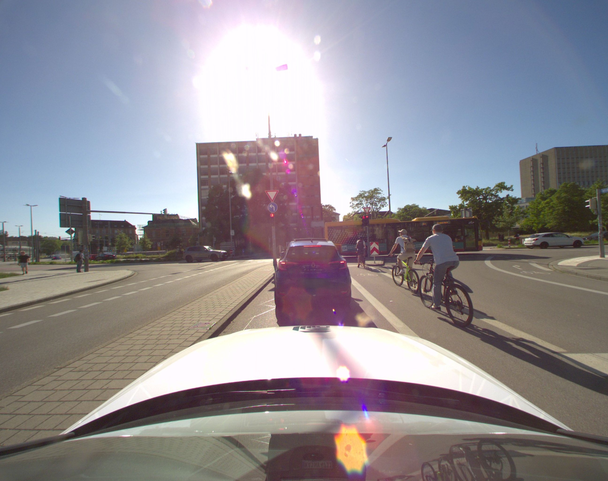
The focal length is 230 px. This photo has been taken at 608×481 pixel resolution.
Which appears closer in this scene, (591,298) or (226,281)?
(591,298)

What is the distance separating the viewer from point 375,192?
215 feet

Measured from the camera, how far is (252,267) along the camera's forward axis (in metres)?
13.9

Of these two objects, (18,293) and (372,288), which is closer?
(372,288)

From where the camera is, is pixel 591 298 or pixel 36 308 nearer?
pixel 591 298

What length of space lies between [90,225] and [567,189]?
76.9 m

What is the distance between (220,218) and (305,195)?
121 feet

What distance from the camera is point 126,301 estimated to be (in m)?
6.65

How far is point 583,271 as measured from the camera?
8.72 m

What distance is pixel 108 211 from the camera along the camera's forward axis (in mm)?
21080

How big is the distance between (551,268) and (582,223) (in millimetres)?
56159

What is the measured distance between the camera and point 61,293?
26.9 ft

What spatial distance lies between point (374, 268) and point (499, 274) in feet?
16.7

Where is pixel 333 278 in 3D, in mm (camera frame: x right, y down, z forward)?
(554, 838, 4922)

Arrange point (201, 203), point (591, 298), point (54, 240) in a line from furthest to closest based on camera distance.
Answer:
1. point (201, 203)
2. point (54, 240)
3. point (591, 298)

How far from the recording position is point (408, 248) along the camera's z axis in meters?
6.54

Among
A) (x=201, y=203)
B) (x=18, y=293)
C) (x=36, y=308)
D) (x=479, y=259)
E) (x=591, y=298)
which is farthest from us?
(x=201, y=203)

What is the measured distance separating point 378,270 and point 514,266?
6694 millimetres

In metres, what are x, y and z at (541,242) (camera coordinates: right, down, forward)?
(20.91, 0.31, 20.37)

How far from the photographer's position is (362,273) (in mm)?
10160

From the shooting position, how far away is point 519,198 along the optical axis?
138 ft

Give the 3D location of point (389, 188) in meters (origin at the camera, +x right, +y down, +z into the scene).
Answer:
(9.19, -5.61, 25.62)

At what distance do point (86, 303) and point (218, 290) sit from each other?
3888 mm
